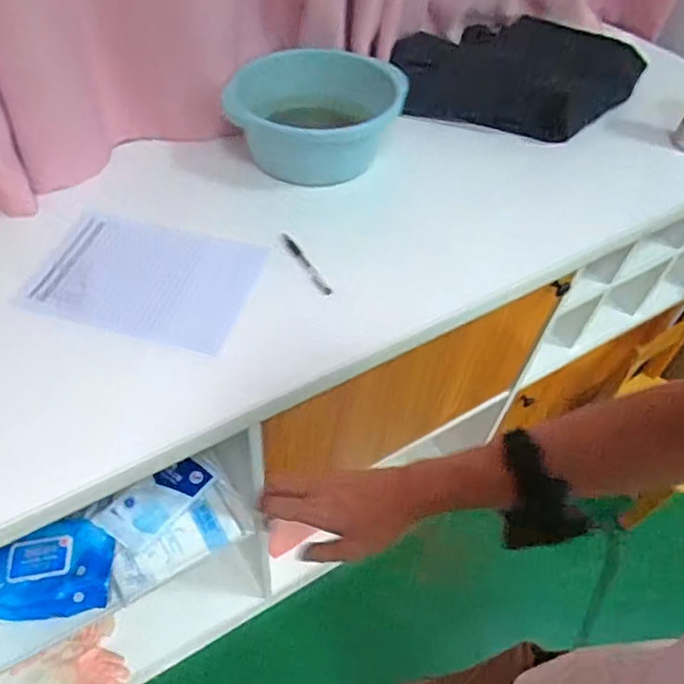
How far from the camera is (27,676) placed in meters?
1.105

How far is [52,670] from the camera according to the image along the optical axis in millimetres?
1129

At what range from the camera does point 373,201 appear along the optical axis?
1.100m

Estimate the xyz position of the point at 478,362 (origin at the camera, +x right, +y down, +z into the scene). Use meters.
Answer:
(0.286, 0.047, 1.223)

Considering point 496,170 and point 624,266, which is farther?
point 624,266

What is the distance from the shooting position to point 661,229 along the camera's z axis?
4.155 feet

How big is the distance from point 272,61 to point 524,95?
57.6cm

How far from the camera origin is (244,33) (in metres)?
1.122

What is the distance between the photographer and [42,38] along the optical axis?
84.7 cm

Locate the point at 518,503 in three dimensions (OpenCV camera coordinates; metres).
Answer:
(0.148, 0.137, 0.481)

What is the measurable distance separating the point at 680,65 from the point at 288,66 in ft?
2.901

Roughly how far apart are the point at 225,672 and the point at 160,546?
0.560 metres

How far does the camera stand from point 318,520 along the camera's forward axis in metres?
0.497

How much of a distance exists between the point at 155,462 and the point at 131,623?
0.836 meters

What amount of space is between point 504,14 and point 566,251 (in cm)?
60.7

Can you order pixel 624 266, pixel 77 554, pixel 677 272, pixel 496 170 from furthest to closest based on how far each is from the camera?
pixel 677 272 → pixel 624 266 → pixel 496 170 → pixel 77 554

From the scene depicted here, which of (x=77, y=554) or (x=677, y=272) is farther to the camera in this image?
(x=677, y=272)

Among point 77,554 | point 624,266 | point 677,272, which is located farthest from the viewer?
point 677,272

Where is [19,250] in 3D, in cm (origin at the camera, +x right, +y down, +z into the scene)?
(-50.6, -14.2, 86.3)

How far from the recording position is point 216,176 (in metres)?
0.991

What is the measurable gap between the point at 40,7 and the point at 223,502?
31.79 inches

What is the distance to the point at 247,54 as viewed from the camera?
3.838 ft

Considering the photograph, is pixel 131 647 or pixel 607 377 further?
pixel 607 377
